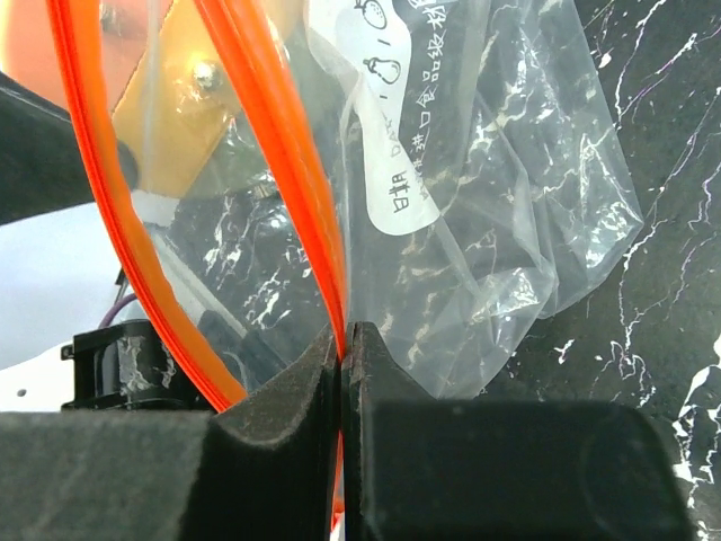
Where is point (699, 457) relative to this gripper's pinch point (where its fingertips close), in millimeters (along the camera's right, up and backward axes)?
(171, -73, -84)

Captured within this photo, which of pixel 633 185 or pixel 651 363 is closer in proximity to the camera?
pixel 651 363

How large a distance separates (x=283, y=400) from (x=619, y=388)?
0.784 ft

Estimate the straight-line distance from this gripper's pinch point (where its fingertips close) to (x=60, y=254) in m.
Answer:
0.608

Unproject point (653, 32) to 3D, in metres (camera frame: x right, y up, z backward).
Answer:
(0.176, 0.143, -0.288)

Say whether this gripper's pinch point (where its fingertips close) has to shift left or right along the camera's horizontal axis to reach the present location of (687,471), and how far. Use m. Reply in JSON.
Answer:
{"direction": "right", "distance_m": 0.026}

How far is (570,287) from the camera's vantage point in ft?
0.934

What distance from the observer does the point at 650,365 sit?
0.834ft

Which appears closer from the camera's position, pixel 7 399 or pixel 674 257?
pixel 674 257

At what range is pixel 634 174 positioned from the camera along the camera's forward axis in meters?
0.278

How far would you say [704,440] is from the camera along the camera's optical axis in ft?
0.764

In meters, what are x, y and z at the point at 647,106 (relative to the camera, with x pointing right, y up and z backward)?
(0.169, 0.096, -0.282)

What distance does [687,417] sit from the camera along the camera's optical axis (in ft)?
0.784

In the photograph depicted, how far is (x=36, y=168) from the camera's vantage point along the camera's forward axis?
0.522ft

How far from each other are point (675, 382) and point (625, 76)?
0.183 m

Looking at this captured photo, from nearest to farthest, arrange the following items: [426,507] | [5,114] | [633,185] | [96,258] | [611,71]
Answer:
[426,507] → [5,114] → [633,185] → [611,71] → [96,258]

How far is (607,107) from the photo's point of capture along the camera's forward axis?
0.925ft

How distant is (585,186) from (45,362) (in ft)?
1.286

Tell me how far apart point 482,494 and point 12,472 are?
0.030m

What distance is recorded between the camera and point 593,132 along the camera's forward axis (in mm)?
272

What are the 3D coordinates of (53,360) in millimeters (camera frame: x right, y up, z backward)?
(-231, -67, -369)

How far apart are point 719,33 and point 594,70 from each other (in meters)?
0.066

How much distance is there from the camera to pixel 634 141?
0.926ft

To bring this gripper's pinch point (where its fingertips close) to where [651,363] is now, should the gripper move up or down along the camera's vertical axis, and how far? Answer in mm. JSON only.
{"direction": "down", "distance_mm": 31}

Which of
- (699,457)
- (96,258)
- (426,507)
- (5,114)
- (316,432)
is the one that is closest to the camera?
(426,507)

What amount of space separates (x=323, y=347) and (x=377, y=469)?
0.084 metres
